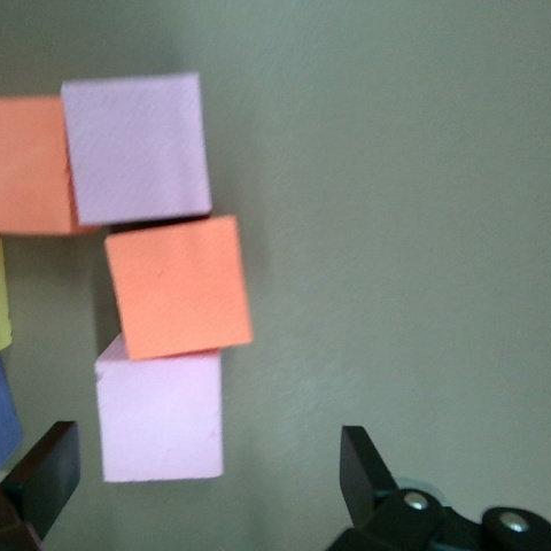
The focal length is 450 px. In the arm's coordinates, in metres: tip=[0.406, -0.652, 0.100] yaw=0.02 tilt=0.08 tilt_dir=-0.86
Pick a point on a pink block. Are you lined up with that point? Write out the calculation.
Pink block: at (157, 404)
Where the gripper would land: (212, 401)
Offset right in the image ~ -0.024 m
Offset up in the image ~ -0.001 m
Image right, in the arm's axes = (cos(yaw), sin(yaw)) = (cos(0.02), sin(0.02)) = (1.000, 0.020)
Image up, in the arm's axes = (-sin(yaw), cos(yaw)) = (-0.020, 1.000)
Move = offset right * image right + offset up * image up = -0.024 * (1.000, 0.020) + (-0.001) * (-0.020, 1.000) = (-0.024, -0.001) m
Goal = tip + move = (0.406, -0.652) + (-0.024, -0.001) = (0.382, -0.653) m
Distance to move = sqrt((-0.024)**2 + (-0.001)**2) = 0.024 m
Lined up (within 0.02 m)? 0.024 >= 0.02, so no
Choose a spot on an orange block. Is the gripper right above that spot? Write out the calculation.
Orange block: at (178, 274)
Where the gripper would land: (212, 401)
Offset right in the image ~ -0.013 m
Offset up in the image ~ 0.059 m
Image right, in the arm's axes = (cos(yaw), sin(yaw)) = (cos(0.02), sin(0.02)) = (1.000, 0.020)
Image up, in the arm's axes = (-sin(yaw), cos(yaw)) = (-0.020, 1.000)
Move = offset right * image right + offset up * image up = -0.013 * (1.000, 0.020) + 0.059 * (-0.020, 1.000) = (-0.014, 0.059) m
Goal = tip + move = (0.406, -0.652) + (-0.014, 0.059) = (0.392, -0.593) m
Distance to move = sqrt((-0.014)**2 + 0.059**2) = 0.061 m
Lined up (within 0.02 m)? 0.061 >= 0.02, so no
